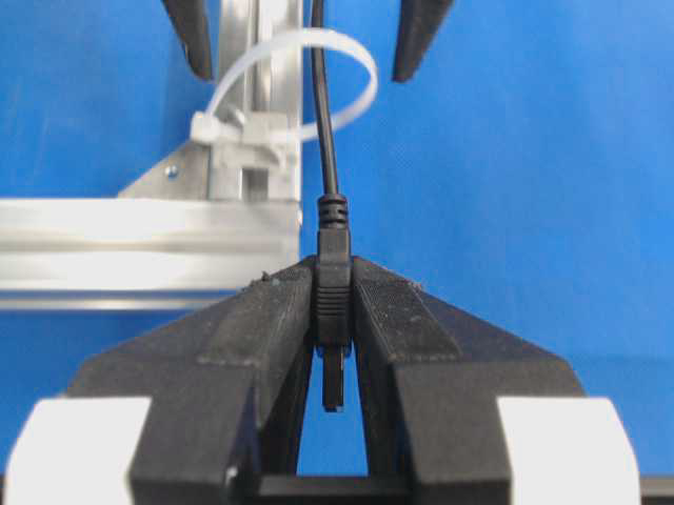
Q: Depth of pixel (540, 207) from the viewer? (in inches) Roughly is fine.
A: about 10 in
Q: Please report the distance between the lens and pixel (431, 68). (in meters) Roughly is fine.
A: about 0.26 m
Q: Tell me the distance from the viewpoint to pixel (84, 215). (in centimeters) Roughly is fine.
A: about 20 cm
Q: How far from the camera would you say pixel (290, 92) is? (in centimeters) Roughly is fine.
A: about 22 cm
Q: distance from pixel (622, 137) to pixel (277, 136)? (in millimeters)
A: about 139 mm
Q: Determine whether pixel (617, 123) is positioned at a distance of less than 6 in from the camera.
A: no
